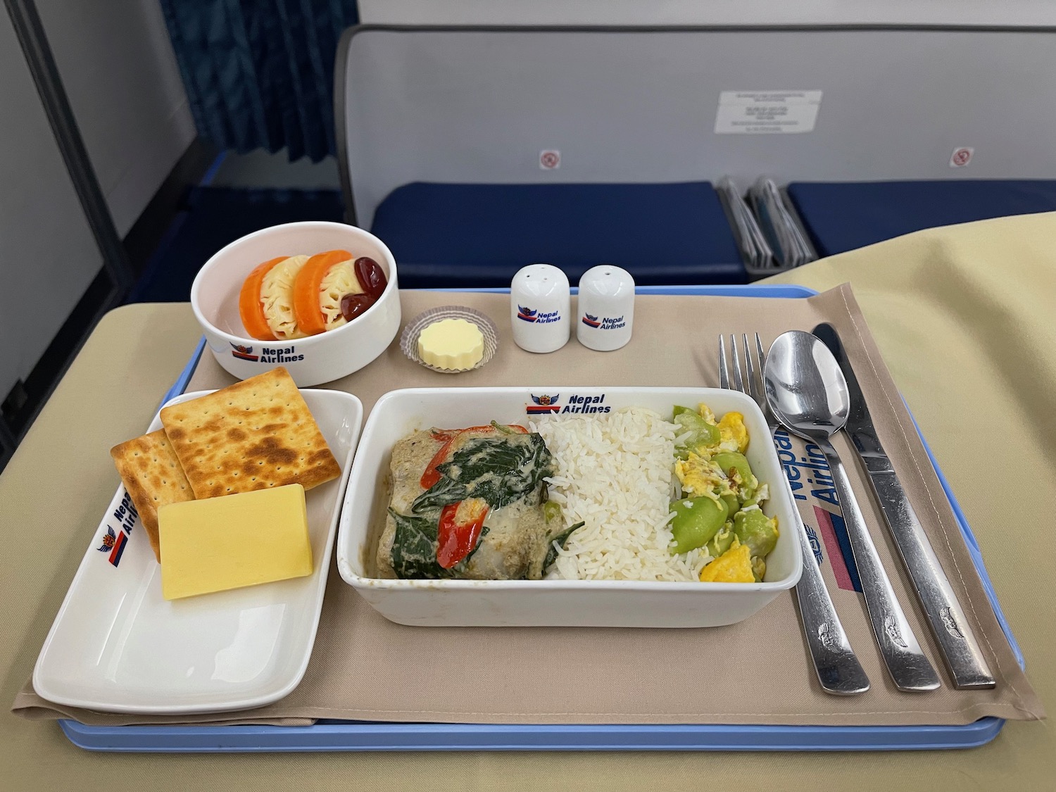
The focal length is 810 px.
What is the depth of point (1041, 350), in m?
0.469
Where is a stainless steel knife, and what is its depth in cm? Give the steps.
Position in the image: (912, 538)
Opposite edges: (819, 327), (975, 688)
Size in the image = √((975 − 819)² + (688 − 327)²) = 393 px
True size ≈ 17.8 cm
Depth = focal length × true size / size in the image = 810 × 17.8 / 393 = 36.7 cm
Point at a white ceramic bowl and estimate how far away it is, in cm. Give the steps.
Position in the image: (546, 595)
Opposite edges: (343, 506), (796, 547)
Size in the image = √((796 − 343)² + (547 − 506)²) = 455 px
True size ≈ 19.0 cm
Depth = focal length × true size / size in the image = 810 × 19.0 / 455 = 33.8 cm
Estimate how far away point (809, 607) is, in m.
0.353
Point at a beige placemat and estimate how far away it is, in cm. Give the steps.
Position in the image: (641, 662)
Opposite edges: (20, 692), (959, 536)
Size in the image = √((959 − 20)² + (692 − 536)²) = 952 px
True size ≈ 40.4 cm
Depth = focal length × true size / size in the image = 810 × 40.4 / 952 = 34.4 cm
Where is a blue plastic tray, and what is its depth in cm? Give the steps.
Position in the image: (547, 736)
Opposite edges: (67, 736), (1013, 640)
Size in the image = √((1013 − 67)² + (736 − 640)²) = 951 px
True size ≈ 38.5 cm
Depth = focal length × true size / size in the image = 810 × 38.5 / 951 = 32.8 cm
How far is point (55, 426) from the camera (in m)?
0.456
